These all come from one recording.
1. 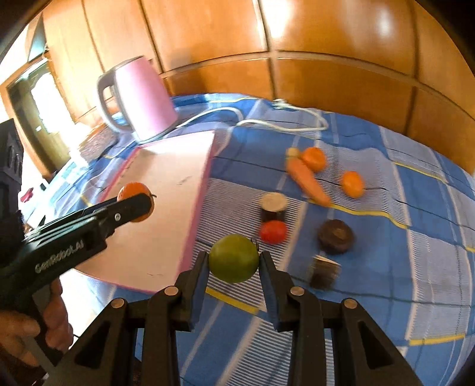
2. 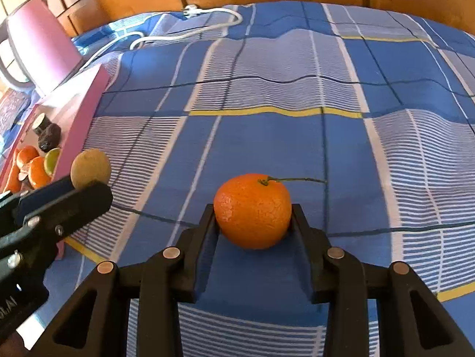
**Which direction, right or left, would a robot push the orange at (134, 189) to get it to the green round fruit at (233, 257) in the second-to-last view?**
Right.

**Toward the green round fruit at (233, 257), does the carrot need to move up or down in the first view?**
Down.

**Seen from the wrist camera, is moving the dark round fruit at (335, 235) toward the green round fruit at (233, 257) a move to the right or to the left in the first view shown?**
Left.

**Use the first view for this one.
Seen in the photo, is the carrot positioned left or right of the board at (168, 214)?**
Right.

